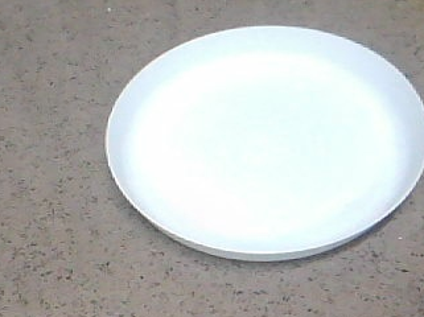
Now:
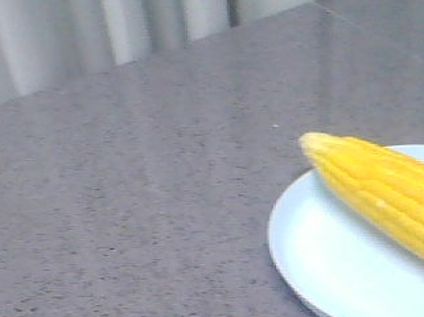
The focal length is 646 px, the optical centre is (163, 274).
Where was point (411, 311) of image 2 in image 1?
[254, 215]
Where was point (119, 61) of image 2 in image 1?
out of view
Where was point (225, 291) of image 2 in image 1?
[64, 214]
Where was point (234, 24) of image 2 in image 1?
out of view
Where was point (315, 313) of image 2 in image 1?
[159, 228]
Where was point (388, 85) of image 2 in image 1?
out of view
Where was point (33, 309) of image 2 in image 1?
out of view
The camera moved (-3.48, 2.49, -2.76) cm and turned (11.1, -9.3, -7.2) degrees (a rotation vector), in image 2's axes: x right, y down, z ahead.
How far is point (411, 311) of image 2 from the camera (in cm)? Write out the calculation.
Same point in image 1: (254, 215)
Lens distortion: small
Corrected for the turn = (254, 215) rotated by (-11.1, 9.3, 7.2) degrees = (364, 360)
Disparity in y = 360 − 311 = 49 px
Pixels from centre = 360 − 274 = 86 px
Depth = (focal length × move down − pixels from centre × move ahead) / disparity = (646 × 2.49 − 86 × (-2.76)) / 49 = (1608.54 − (-237.36)) / 49 = 1845.9 / 49 = 37.7 cm
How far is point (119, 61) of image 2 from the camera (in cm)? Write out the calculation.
Same point in image 1: out of view, so can't triangulate
Depth by eye ≈ 69.0 cm
